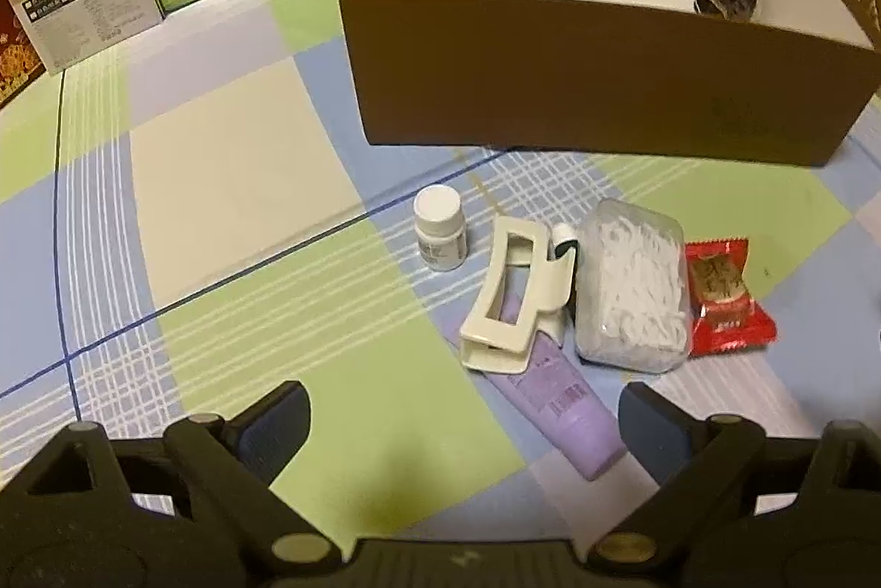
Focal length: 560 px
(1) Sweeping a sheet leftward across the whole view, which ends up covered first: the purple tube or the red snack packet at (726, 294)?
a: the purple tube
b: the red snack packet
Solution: b
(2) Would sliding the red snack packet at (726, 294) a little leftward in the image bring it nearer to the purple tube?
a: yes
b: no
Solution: a
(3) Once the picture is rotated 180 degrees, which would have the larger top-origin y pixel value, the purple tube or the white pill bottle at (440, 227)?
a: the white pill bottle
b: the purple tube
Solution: a
